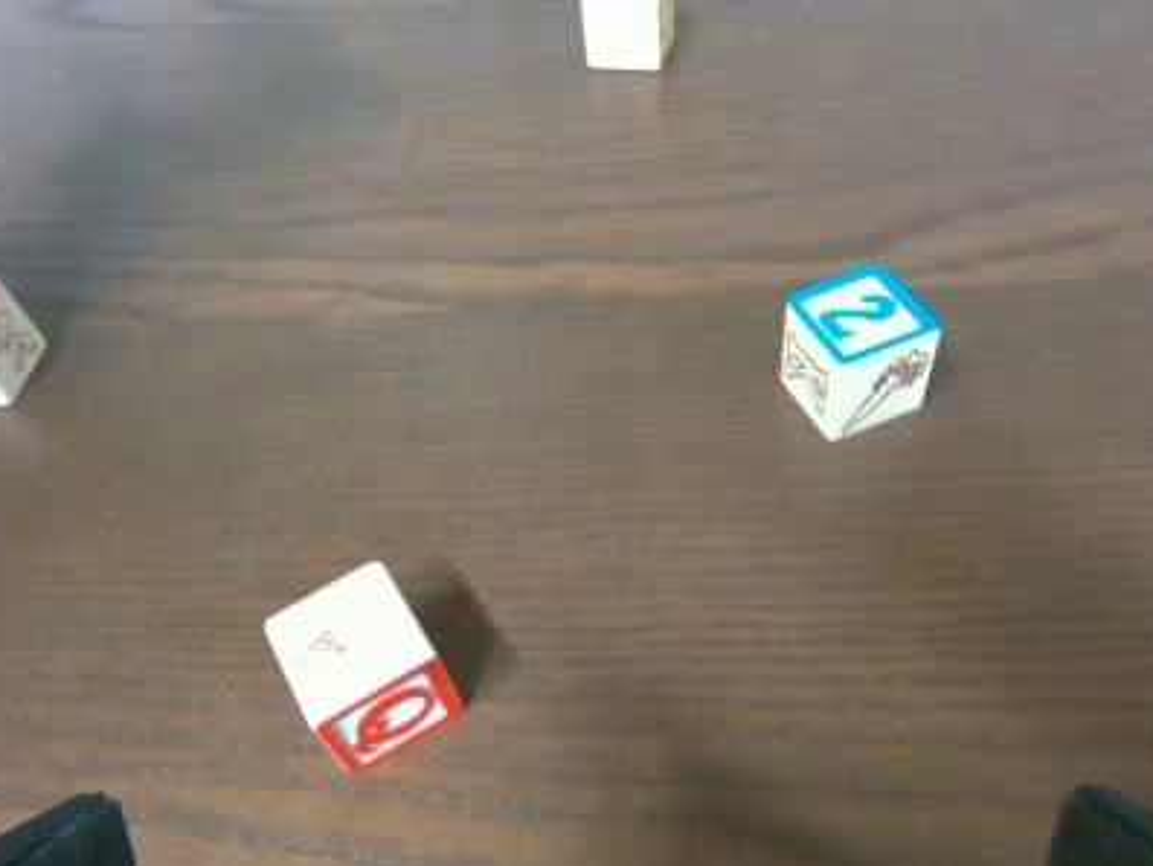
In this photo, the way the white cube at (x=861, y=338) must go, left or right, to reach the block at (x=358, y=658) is left.
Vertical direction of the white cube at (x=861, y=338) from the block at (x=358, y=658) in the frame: up
